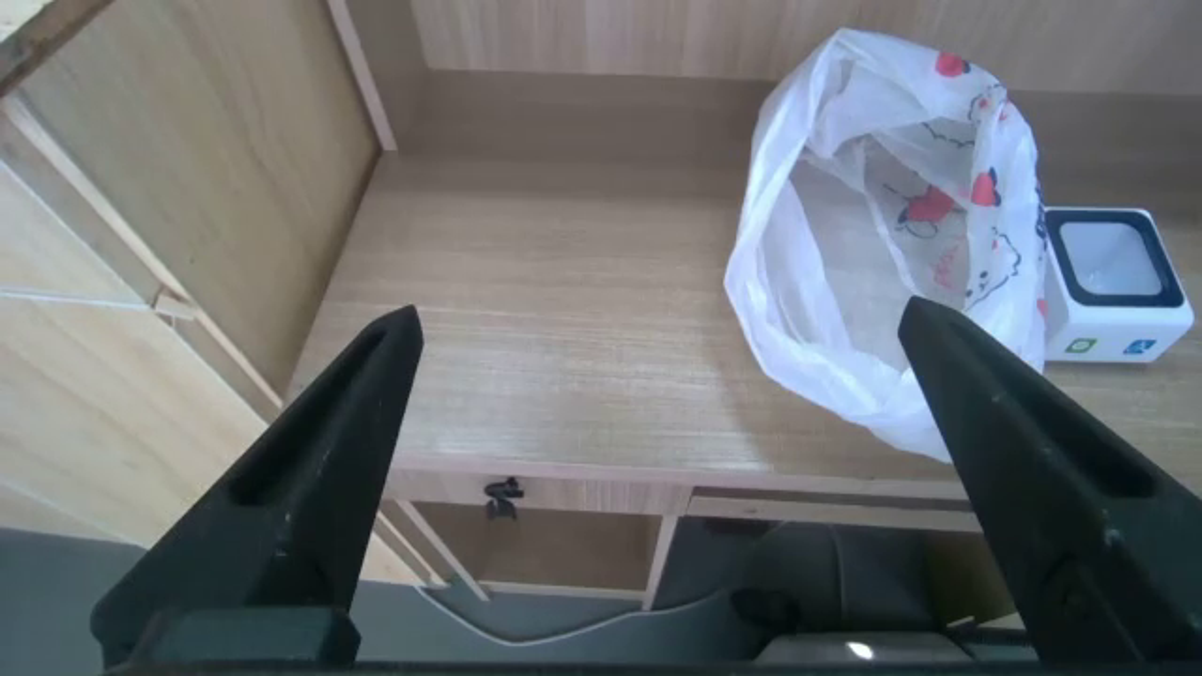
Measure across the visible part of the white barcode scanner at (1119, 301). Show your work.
Physical size ≈ 12.2 cm
Opposite edges: (1119, 209), (1119, 363)
Size in pixels = 363 - 209 = 154 px
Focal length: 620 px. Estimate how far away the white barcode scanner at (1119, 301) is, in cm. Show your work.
Distance = focal length * physical size / size in pixels = 620 * 12.2 / 154 = 49.1 cm
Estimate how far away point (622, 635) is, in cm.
103.5
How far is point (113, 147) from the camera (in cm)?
32.9
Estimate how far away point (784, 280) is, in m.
0.496
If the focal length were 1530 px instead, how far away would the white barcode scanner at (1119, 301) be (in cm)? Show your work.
Distance = focal length * physical size / size in pixels = 1530 * 12.2 / 154 = 121.2 cm
